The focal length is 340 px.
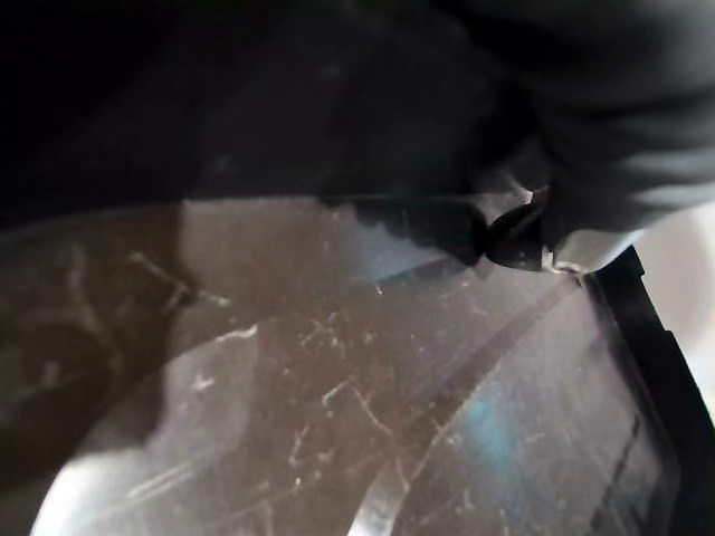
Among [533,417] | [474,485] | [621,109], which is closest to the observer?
[621,109]

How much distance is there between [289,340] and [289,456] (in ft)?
0.080

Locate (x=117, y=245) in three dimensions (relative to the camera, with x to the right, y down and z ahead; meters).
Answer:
(-0.048, -0.006, 0.066)

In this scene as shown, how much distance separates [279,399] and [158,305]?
31mm

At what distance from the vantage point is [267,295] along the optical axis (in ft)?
0.256

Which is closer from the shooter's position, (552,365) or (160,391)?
(160,391)

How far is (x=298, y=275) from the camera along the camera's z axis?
0.084 metres

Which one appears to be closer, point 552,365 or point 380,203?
point 380,203

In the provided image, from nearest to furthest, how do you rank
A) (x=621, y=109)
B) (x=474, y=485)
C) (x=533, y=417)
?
(x=621, y=109) → (x=474, y=485) → (x=533, y=417)

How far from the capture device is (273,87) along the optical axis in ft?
0.205

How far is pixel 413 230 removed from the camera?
0.106m

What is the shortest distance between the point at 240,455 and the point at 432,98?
8.6 cm

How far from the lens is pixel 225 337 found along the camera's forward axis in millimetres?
70

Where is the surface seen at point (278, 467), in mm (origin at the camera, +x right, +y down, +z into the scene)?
(-18, 39, 70)

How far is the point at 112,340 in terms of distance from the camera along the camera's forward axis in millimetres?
61

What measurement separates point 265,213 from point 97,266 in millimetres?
36

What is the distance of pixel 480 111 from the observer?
3.31 inches

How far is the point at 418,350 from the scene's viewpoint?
3.83 inches

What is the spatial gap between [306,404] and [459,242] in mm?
74

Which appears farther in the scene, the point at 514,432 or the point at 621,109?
the point at 514,432

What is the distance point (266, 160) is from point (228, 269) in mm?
26

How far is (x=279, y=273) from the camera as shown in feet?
0.267

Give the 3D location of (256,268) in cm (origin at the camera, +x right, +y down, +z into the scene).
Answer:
(-2.6, -0.2, 7.8)
